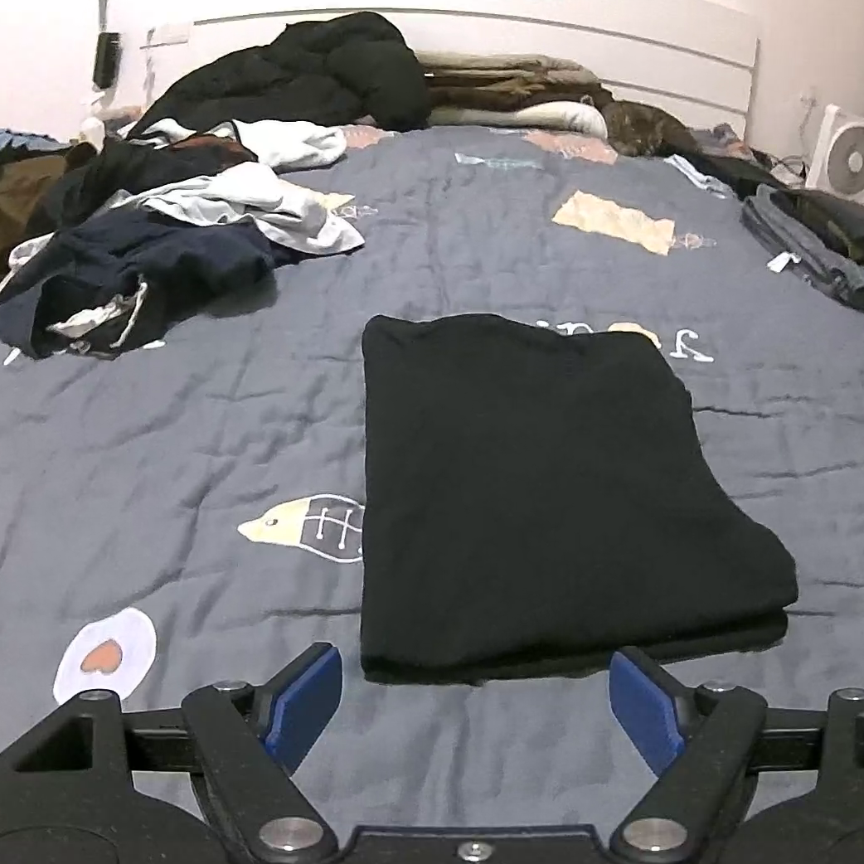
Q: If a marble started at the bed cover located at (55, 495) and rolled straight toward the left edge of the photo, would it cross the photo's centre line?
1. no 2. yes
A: 1
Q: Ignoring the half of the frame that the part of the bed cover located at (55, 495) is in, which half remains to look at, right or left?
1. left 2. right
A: 2
